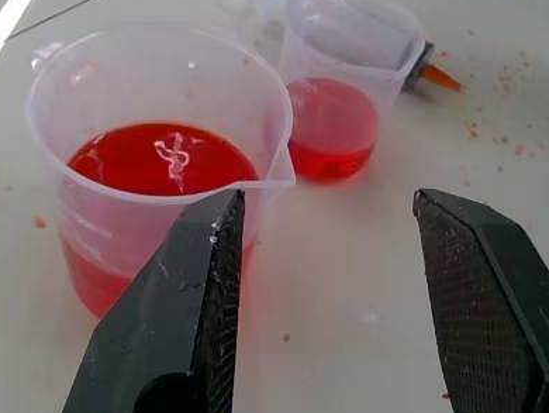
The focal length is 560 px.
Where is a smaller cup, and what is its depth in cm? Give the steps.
Position in the image: (352, 45)
Endpoints: (282, 57), (389, 109)
Size in the image = √((389 − 282)² + (109 − 57)²) = 119 px
Actual size ≈ 6.6 cm
Depth = focal length × actual size / size in the image = 560 × 6.6 / 119 = 31.1 cm
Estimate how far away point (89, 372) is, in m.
0.062
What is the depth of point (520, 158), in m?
0.370
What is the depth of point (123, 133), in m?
0.254
